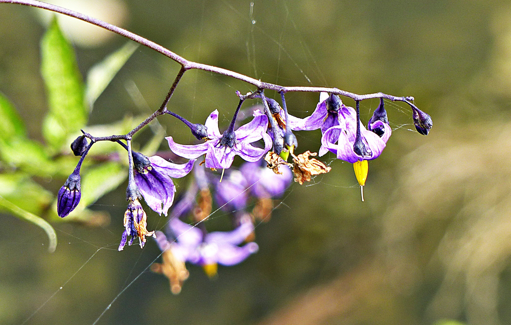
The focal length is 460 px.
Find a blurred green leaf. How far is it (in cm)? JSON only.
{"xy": [61, 88], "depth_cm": 8.1}
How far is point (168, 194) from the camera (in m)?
0.06
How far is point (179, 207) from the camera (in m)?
0.09
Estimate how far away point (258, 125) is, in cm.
5.8
